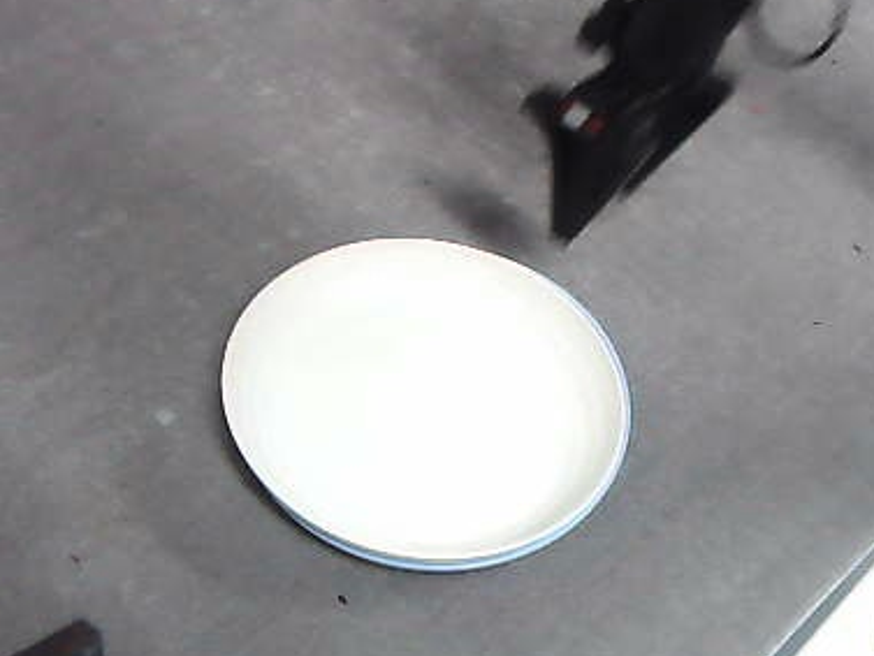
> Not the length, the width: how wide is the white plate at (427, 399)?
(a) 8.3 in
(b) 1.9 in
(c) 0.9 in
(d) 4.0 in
a
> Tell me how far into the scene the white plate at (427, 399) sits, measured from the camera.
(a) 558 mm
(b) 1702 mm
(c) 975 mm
a
